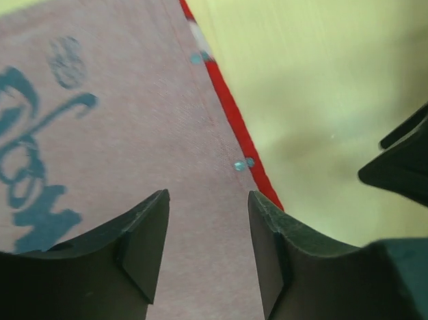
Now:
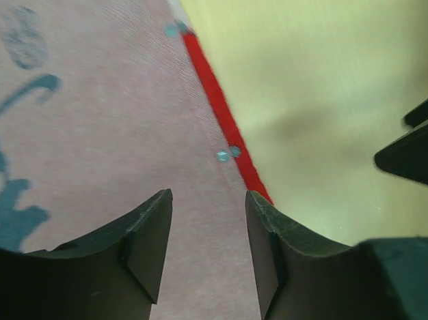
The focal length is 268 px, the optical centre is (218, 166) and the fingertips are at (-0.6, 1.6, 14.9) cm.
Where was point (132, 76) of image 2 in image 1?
[161, 96]
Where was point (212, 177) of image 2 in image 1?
[230, 184]
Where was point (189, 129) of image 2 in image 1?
[211, 142]
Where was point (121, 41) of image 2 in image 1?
[152, 66]
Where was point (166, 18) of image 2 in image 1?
[192, 48]
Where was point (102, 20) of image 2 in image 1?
[137, 49]
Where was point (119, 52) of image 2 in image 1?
[151, 76]
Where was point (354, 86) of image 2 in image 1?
[349, 113]
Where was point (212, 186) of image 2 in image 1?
[230, 192]
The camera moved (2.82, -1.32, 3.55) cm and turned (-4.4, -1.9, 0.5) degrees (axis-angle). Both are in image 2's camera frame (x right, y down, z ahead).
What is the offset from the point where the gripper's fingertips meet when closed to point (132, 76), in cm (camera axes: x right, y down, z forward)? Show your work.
Same point in image 1: (161, 96)
Lens distortion: small
Corrected for the turn = (161, 96) rotated by (4.4, 1.9, -0.5) degrees = (168, 75)
Shift in x = 168 - 132 = 36 px
Pixels from centre = 168 - 218 = -50 px
Depth = (focal length * move right - pixels from centre * move ahead) / shift = (268 * 2.82 - (-50) * 3.55) / 36 = (755.76 - (-177.5)) / 36 = 933.26 / 36 = 25.9 cm
Right of the camera = (x - centre x) * depth / focal length = (132 - 218) * 25.9 / 268 = -8.3 cm
Down from the camera = (y - centre y) * depth / focal length = (76 - 166) * 25.9 / 268 = -8.7 cm
From the fingertips = (right, down, depth) - fingertips = (-8.3, -8.7, 25.9) - (-0.6, 1.6, 14.9) = (-7.7, -10.3, 11.0) cm
Is that point where the fingertips would close? no
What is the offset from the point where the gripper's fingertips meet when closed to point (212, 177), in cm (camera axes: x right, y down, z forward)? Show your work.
Same point in image 1: (230, 184)
Lens distortion: small
Corrected for the turn = (230, 184) rotated by (4.4, 1.9, -0.5) degrees = (239, 163)
Shift in x = 239 - 212 = 27 px
Pixels from centre = 239 - 218 = 21 px
Depth = (focal length * move right - pixels from centre * move ahead) / shift = (268 * 2.82 - 21 * 3.55) / 27 = (755.76 - 74.55) / 27 = 681.21 / 27 = 25.2 cm
Right of the camera = (x - centre x) * depth / focal length = (212 - 218) * 25.2 / 268 = -0.6 cm
Down from the camera = (y - centre y) * depth / focal length = (177 - 166) * 25.2 / 268 = 1.0 cm
From the fingertips = (right, down, depth) - fingertips = (-0.6, 1.0, 25.2) - (-0.6, 1.6, 14.9) = (0.0, -0.6, 10.3) cm
Is that point where the fingertips would close? no
